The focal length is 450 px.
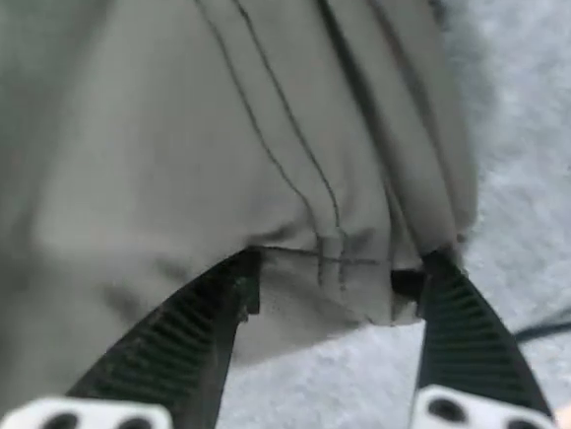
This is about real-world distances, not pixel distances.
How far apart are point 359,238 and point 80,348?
10.3 centimetres

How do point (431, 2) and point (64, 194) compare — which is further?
point (64, 194)

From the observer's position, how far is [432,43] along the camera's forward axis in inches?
4.10

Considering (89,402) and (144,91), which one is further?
(144,91)

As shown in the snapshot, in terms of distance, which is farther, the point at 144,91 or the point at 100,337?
the point at 100,337

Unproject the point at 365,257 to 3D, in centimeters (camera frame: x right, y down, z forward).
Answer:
(2.3, 1.2, 12.8)

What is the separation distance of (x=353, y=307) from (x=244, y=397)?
0.207 feet

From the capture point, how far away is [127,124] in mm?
118

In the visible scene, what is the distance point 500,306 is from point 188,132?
0.111 meters

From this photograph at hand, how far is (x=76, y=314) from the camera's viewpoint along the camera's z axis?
0.148 metres

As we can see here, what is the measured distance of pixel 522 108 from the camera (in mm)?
114

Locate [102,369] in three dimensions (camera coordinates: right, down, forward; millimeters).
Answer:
(-35, 30, 87)

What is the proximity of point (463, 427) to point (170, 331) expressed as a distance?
6.0 centimetres

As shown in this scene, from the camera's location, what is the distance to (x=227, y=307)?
11.0 centimetres

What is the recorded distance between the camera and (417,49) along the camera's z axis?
105mm

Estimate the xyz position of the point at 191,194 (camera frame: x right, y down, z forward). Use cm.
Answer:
(-2.7, -0.6, 12.6)

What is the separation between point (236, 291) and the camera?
11.6 cm

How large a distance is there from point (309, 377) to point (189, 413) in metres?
0.086

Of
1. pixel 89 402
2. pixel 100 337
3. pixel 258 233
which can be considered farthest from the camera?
pixel 100 337

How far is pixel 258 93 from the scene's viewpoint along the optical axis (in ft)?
0.373

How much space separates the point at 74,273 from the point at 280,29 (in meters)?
0.096

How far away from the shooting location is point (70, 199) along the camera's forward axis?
129 millimetres

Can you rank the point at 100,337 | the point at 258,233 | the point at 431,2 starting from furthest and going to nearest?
the point at 100,337
the point at 258,233
the point at 431,2
